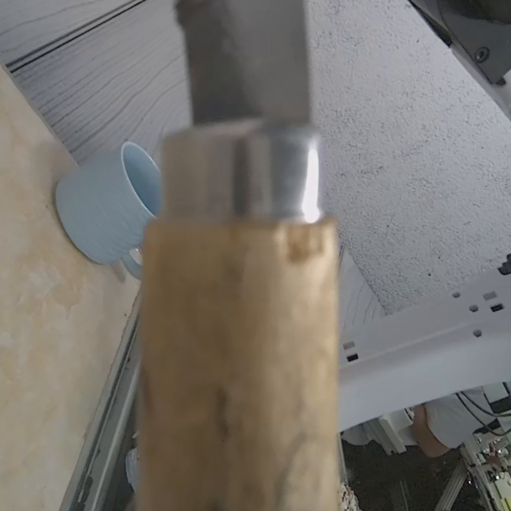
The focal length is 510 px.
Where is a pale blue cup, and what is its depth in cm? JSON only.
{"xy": [106, 211], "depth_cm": 49.7}
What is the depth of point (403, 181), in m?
0.646
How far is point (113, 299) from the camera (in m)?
0.541
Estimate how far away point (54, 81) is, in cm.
61.4
